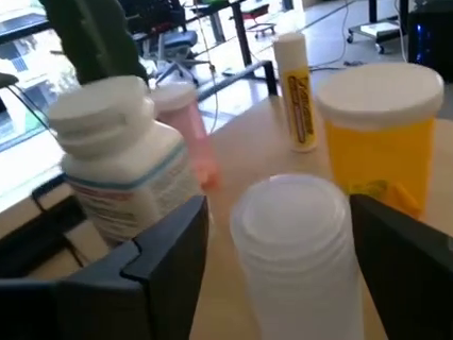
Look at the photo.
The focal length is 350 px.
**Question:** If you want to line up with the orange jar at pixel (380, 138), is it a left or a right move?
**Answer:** right

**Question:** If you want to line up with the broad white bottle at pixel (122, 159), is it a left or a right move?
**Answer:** left

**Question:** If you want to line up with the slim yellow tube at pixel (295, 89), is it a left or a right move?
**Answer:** right

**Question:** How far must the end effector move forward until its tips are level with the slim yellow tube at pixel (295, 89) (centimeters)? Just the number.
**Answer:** 9.9

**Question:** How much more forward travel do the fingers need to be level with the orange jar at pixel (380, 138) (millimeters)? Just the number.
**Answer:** 16

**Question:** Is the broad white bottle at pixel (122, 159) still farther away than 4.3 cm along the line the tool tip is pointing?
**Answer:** No

